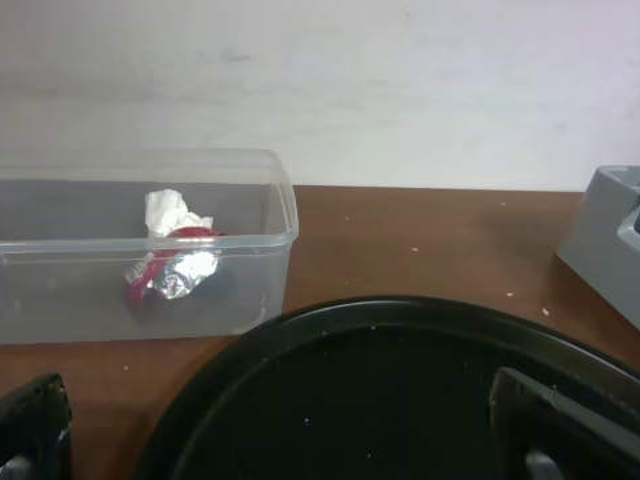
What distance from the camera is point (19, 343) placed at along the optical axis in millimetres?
315

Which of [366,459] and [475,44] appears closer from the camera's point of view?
[366,459]

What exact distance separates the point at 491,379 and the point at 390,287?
0.129 m

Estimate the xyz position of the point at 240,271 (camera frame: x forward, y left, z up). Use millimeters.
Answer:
(303, 57, -22)

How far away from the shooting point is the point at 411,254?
48.8 cm

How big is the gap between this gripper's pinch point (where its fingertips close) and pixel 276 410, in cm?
20.7

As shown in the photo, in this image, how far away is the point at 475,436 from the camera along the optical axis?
0.284 meters

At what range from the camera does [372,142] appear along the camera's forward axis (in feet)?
2.007

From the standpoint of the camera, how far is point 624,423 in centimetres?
30.7

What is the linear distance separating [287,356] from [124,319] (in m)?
0.126

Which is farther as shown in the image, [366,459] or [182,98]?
[182,98]

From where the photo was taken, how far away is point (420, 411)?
29.7 centimetres

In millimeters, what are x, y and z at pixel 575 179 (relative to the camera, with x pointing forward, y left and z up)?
(680, -382, 91)

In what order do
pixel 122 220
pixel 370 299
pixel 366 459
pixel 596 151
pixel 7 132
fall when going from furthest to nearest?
1. pixel 596 151
2. pixel 7 132
3. pixel 122 220
4. pixel 370 299
5. pixel 366 459

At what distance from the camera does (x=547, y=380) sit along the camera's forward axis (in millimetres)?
333

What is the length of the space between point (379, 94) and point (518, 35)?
184mm

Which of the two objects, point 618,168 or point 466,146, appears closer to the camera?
point 618,168

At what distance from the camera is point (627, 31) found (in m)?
0.580

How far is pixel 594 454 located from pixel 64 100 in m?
0.630

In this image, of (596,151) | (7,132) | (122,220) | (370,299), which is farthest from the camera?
(596,151)

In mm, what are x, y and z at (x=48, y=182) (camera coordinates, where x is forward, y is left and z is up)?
(424, 281, 60)

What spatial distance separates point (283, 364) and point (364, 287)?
0.135 meters

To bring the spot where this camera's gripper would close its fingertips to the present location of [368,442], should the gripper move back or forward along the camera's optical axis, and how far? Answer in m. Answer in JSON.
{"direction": "forward", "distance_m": 0.177}

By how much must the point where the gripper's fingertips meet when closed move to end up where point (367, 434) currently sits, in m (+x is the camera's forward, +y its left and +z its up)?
(0.183, -0.038, -0.089)

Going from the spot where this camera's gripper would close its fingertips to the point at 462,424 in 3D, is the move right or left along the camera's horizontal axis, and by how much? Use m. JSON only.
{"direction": "right", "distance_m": 0.101}

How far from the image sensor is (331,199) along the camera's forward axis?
0.595 metres

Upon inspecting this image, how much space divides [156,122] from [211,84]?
90 millimetres
